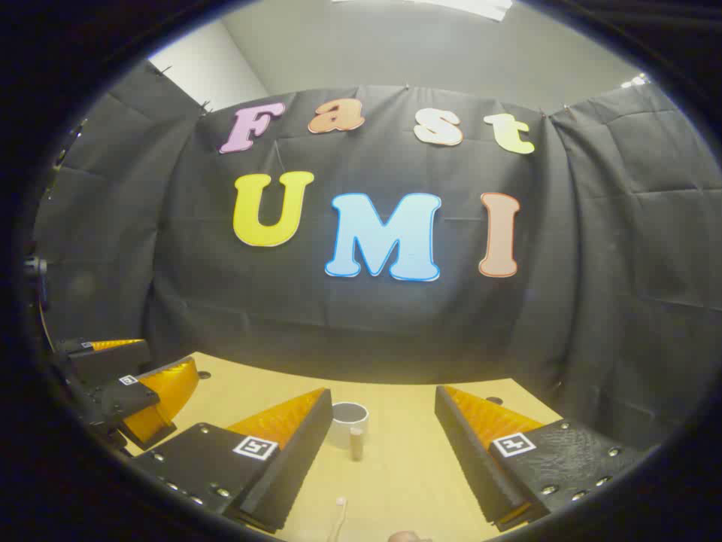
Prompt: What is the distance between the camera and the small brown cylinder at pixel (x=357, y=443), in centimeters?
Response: 29.4 cm

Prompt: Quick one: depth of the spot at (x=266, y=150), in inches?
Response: 33.2 in

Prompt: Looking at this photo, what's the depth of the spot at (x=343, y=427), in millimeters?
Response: 338 mm

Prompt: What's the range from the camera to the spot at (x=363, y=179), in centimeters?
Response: 78.3 cm

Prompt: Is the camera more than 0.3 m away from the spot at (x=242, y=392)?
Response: yes

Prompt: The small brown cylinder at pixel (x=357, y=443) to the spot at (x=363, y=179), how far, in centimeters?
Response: 82.9 cm

